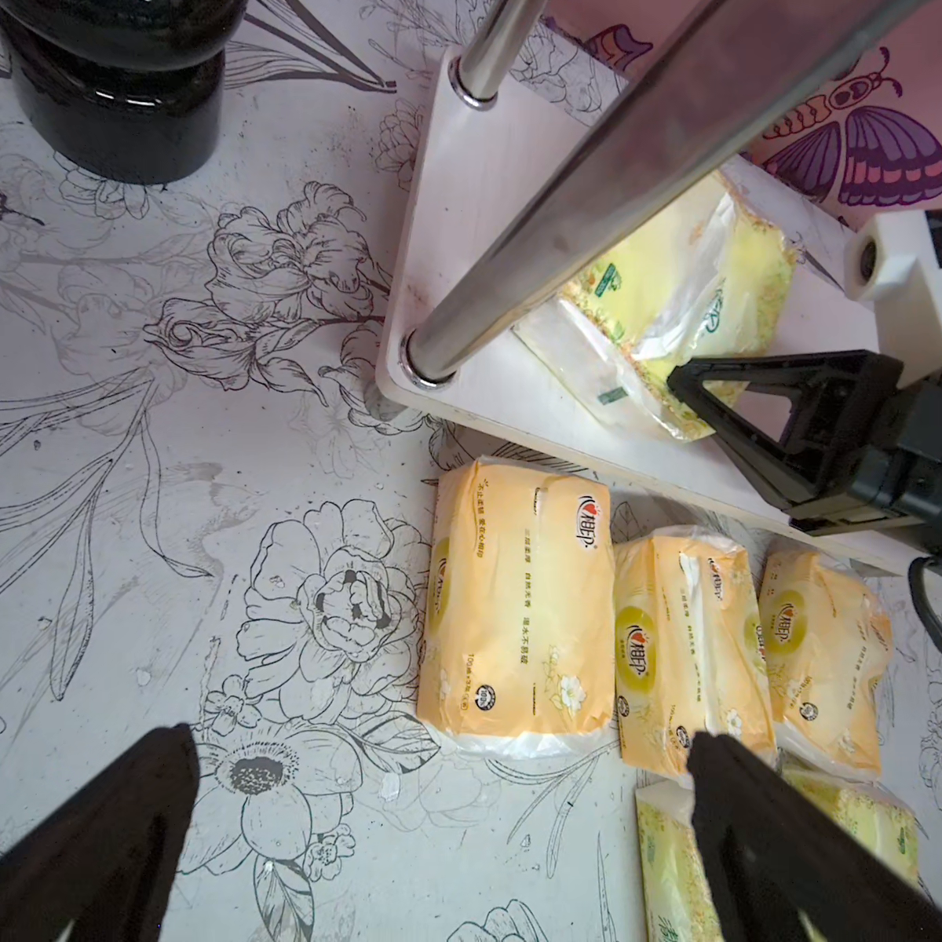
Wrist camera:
[request] For the hand to aim right at the black vase, up or down according to its camera?
[reply] up
[request] What's the depth to the black vase?
[reply] approx. 205 millimeters
[request] Before grasping the black vase, does the gripper need to go left?
[reply] yep
